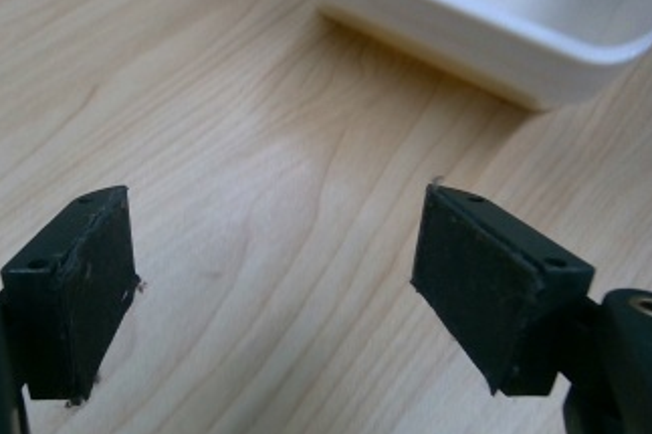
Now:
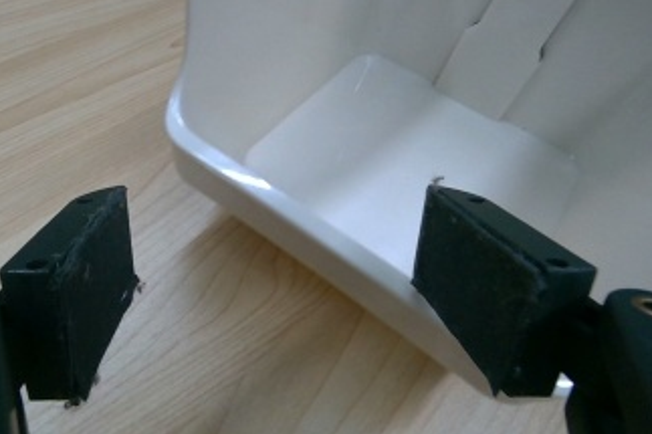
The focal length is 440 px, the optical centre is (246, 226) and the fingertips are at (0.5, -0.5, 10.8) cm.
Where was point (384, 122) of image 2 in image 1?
out of view
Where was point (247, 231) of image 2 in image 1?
[342, 31]
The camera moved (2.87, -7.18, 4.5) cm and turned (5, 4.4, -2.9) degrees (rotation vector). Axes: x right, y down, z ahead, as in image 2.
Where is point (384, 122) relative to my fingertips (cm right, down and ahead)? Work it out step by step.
In image 1: out of view, so can't triangulate
Estimated depth ≈ 21.4 cm
Right of the camera = (x - centre x) * depth / focal length = (384 - 246) * 21.4 / 440 = 6.7 cm
Down from the camera = (y - centre y) * depth / focal length = (122 - 226) * 21.4 / 440 = -5.1 cm
Offset = (right, down, depth) - fingertips = (6.7, -5.1, 21.4) - (0.5, -0.5, 10.8) = (6.2, -4.6, 10.6) cm
Between the fingers? no
